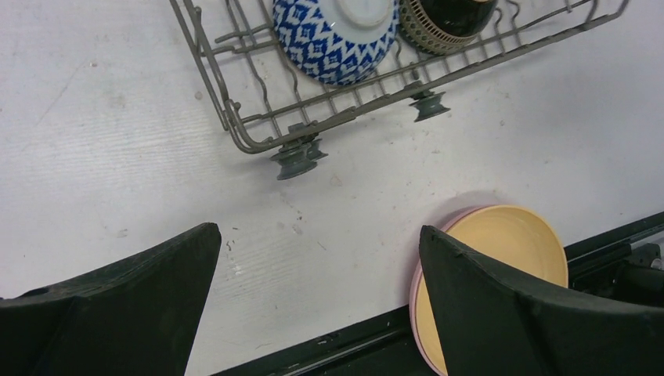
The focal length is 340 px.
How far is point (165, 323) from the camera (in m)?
0.102
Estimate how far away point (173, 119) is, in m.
0.278
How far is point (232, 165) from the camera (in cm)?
29.6
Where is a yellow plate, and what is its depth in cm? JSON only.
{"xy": [503, 230], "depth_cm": 38.3}
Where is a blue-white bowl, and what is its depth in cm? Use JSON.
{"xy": [335, 33], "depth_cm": 26.7}
